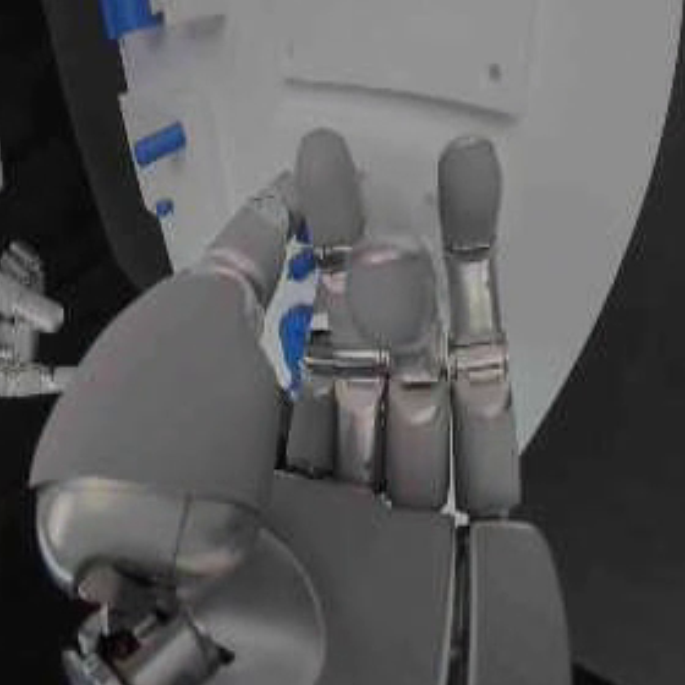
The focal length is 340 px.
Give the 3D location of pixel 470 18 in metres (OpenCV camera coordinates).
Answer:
(0.048, -0.084, 0.090)

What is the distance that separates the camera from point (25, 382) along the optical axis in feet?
0.616

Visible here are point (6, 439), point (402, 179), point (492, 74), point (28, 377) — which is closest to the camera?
point (492, 74)

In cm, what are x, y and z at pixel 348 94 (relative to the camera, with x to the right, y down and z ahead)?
(0.5, -8.4, 12.9)

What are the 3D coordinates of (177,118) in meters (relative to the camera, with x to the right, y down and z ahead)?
(-0.111, -0.123, 0.192)

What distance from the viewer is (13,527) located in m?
0.563

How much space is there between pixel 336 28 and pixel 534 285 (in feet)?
0.384

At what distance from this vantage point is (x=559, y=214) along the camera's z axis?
111mm

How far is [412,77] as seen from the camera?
111 mm

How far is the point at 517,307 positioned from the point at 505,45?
3.34 inches

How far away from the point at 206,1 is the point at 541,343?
0.211 meters

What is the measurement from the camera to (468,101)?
106mm

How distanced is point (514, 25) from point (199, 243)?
24.8cm

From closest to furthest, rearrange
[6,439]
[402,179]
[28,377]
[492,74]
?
[492,74] → [402,179] → [28,377] → [6,439]

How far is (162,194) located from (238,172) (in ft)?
0.381

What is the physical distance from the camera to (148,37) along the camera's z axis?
16.8 cm

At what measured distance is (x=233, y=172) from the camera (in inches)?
7.51

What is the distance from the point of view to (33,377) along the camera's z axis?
192 mm

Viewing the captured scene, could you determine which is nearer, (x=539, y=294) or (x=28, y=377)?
(x=539, y=294)

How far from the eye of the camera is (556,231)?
11.5 cm

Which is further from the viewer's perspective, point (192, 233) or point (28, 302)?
point (192, 233)

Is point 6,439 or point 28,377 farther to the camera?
point 6,439

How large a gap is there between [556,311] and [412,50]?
10.2cm
